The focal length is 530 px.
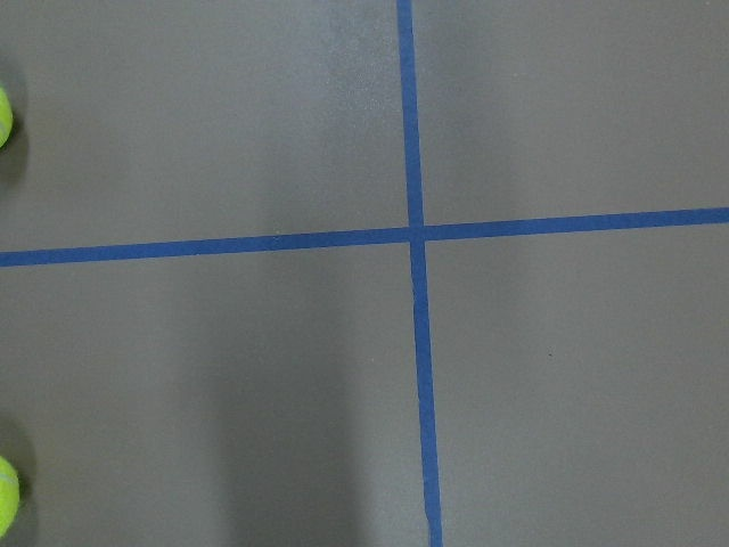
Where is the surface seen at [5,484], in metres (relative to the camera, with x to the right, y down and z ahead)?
(-0.228, 0.135, 0.331)

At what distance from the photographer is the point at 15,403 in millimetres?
359

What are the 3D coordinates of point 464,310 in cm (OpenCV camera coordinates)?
(6.6, 2.6, 34.7)

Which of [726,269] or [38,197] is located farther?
[38,197]

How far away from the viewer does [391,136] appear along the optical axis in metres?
0.356

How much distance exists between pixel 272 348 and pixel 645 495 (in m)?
0.258

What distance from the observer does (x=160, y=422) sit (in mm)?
353

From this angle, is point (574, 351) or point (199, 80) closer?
point (574, 351)

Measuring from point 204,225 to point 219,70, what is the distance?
4.29 inches

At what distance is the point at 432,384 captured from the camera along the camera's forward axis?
1.134 ft

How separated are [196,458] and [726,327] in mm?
357

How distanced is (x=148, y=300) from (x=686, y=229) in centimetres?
36.1

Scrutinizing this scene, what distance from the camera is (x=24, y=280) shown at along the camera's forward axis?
1.192ft

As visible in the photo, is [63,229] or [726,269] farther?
[63,229]

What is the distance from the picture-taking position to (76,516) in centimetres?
35.2

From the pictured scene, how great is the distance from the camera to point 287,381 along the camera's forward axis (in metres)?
0.350

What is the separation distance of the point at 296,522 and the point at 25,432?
0.195 meters

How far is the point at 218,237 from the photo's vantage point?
1.176ft

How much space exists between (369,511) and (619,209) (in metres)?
0.257

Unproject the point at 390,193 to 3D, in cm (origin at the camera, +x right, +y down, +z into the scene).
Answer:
(1.7, -5.3, 35.4)

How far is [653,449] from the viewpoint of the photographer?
1.102 feet
